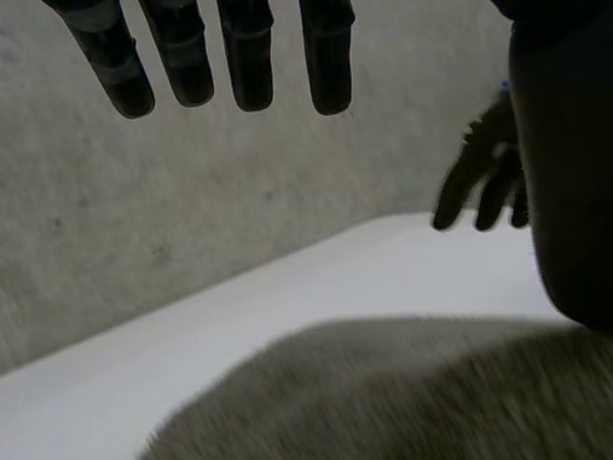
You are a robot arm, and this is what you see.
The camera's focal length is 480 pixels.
Q: I'm trying to tell which is farther from the camera, the spot at (4,409) or the spot at (165,251).
A: spot at (165,251)
Q: Checking: how far is the spot at (386,254) from the spot at (48,50)? (Unit: cm)
A: 50.3
Q: How far off is the spot at (48,50) from whoever took this picture? (Unit: cm)
A: 60.6
Q: Can you tell if the spot at (319,160) is closer to the camera than the spot at (386,254)? Return a boolean.
A: false
Q: I'd like the distance from the camera to the spot at (300,293). (Unit: cm)
A: 58.6
Q: I want to know how far the spot at (417,189) is from the camera. (Unit: cm)
A: 102.5
